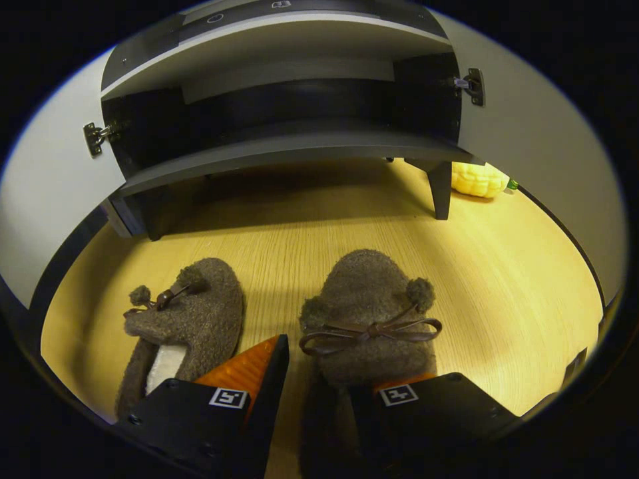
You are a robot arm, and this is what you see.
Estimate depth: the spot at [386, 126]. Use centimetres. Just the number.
28.7
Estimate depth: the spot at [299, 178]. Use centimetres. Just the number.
40.8
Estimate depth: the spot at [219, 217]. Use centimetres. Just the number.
32.3
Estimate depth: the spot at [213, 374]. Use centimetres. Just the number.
7.9
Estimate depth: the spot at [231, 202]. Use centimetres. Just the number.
35.5
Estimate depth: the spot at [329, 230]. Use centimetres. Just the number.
27.7
